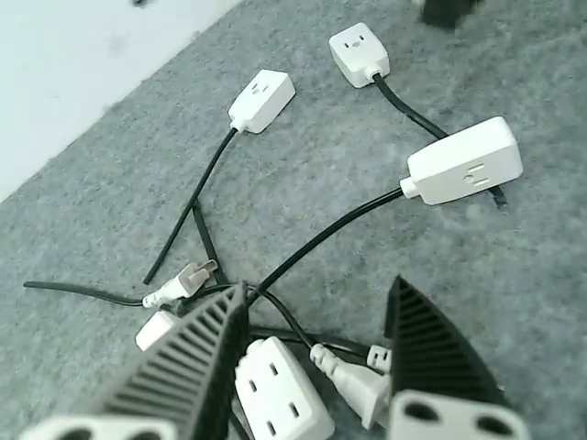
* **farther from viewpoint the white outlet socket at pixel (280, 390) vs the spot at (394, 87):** spot at (394, 87)
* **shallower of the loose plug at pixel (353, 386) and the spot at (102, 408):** spot at (102, 408)
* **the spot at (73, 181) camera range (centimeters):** 38.0
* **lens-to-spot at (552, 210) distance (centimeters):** 20.2
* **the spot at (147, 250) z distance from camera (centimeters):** 29.3
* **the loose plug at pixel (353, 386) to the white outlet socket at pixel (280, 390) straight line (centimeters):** 3.2
